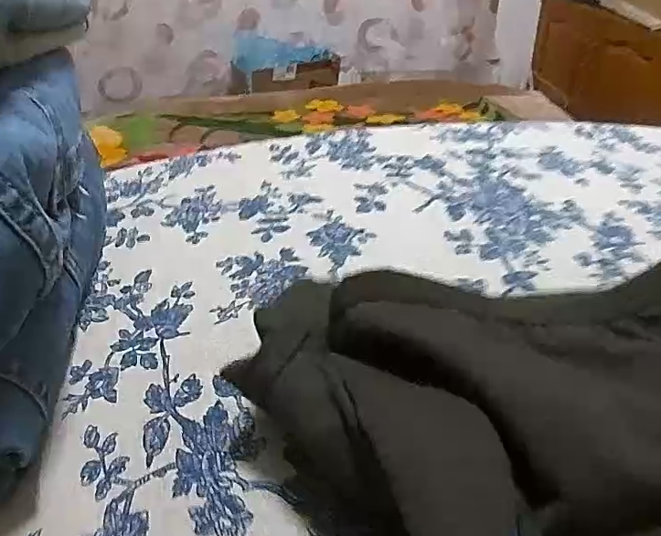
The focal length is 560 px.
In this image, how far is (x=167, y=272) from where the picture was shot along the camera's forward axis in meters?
0.254

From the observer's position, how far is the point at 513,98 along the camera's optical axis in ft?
4.630

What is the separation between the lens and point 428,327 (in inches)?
5.68

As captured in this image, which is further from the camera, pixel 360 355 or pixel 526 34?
pixel 526 34

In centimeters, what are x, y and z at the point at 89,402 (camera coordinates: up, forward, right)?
(-4.3, 19.0, -9.0)

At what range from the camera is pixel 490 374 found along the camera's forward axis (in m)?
0.130

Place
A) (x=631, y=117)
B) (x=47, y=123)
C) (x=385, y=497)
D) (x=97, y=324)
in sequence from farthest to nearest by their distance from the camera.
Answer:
(x=631, y=117) → (x=97, y=324) → (x=47, y=123) → (x=385, y=497)

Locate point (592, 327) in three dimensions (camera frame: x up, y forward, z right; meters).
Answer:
(-0.017, 0.168, 0.084)

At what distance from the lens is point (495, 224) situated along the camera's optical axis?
0.279 m

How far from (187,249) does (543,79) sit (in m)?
2.152

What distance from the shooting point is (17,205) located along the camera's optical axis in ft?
0.477

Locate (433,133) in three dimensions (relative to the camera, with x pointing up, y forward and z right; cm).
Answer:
(9.4, 38.3, 6.7)

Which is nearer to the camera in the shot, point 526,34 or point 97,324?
point 97,324

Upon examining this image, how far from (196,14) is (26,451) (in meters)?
1.909

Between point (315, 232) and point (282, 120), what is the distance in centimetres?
99.8

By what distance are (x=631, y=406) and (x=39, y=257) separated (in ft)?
0.576

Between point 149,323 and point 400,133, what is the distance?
227mm

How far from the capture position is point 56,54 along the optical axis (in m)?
0.233

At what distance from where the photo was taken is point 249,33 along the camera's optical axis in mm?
1851

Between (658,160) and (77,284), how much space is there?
1.277ft

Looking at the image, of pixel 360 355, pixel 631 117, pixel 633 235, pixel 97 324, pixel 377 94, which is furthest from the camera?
pixel 631 117

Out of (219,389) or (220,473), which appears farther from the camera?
(219,389)

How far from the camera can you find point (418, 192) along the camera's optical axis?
30.8 centimetres
